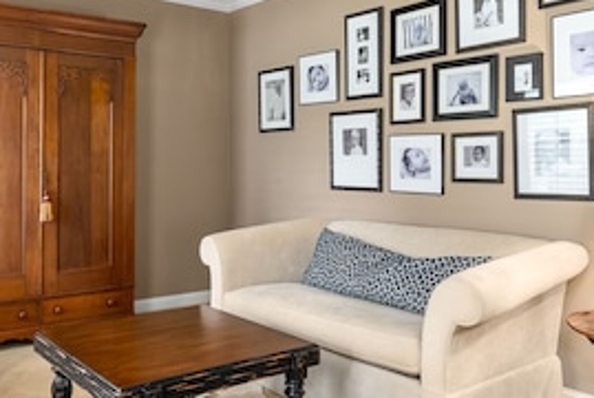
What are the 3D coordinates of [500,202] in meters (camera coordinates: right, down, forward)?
(1.08, 0.01, 3.60)

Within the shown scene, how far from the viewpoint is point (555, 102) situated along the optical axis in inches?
131

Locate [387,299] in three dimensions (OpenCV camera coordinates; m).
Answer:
(0.45, 0.49, 3.39)

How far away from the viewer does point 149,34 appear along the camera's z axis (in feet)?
16.6

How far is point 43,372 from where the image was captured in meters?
3.69

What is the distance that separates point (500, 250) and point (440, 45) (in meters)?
1.24

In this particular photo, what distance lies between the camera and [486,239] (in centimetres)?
349

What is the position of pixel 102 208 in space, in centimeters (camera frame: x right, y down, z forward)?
(-131, 6, 437)

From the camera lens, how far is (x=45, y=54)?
403 cm

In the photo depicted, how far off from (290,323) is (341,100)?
69.8 inches

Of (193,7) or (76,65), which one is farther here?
(193,7)

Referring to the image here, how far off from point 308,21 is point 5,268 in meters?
2.65

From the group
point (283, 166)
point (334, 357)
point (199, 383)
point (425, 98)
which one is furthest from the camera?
point (283, 166)

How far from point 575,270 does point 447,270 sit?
56cm

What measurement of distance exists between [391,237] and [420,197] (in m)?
0.32

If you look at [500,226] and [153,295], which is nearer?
[500,226]

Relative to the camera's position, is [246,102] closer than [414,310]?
No

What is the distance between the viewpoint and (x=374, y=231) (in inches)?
158

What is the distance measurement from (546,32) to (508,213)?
95 cm

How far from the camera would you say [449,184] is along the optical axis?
3.85 meters

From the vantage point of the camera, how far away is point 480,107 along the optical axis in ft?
12.0

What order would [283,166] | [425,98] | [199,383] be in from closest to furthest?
1. [199,383]
2. [425,98]
3. [283,166]

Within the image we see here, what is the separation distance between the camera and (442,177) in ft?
12.7
